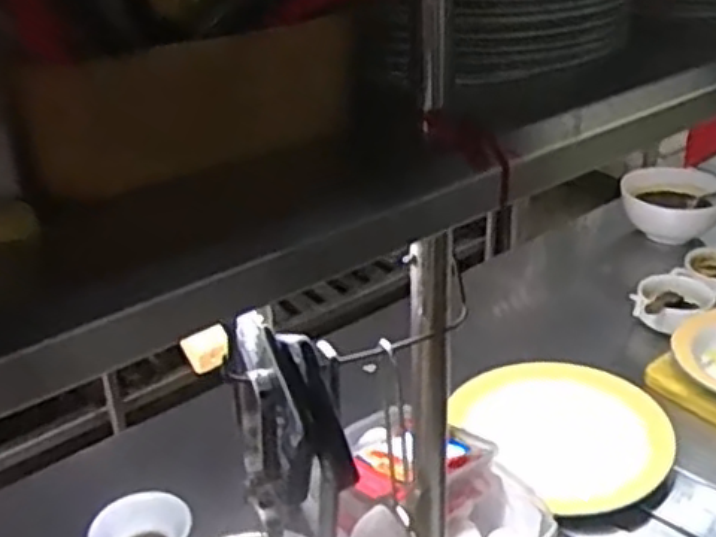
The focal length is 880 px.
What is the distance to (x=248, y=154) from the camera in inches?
18.22

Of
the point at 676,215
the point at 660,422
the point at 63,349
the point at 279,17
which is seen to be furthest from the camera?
the point at 676,215

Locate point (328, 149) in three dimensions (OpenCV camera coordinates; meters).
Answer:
(-0.016, -0.065, 0.485)

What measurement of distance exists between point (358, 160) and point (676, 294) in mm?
803

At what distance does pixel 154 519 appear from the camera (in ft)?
2.799

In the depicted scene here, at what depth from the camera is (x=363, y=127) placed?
0.488m

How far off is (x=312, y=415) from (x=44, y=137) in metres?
0.205

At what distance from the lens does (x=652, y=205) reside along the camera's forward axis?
54.07 inches

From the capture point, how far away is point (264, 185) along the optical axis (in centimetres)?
46.9

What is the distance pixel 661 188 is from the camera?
1.368 metres

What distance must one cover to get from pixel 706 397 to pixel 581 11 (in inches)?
24.57

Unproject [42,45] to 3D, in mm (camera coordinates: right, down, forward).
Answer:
(-132, -94, 379)

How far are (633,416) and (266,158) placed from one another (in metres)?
0.596

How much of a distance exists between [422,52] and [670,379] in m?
0.709

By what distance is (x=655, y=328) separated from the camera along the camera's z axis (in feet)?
3.699

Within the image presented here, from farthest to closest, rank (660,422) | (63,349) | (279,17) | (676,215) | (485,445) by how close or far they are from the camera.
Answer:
(676,215) > (660,422) > (485,445) > (279,17) > (63,349)

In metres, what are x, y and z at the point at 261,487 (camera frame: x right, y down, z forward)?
(-0.058, 0.132, 0.545)

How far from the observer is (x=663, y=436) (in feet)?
2.995

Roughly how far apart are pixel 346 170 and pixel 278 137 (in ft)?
0.141

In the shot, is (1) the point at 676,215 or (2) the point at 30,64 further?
(1) the point at 676,215

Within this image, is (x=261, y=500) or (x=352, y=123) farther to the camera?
(x=261, y=500)

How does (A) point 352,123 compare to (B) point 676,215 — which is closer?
(A) point 352,123

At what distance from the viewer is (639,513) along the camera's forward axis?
34.31 inches
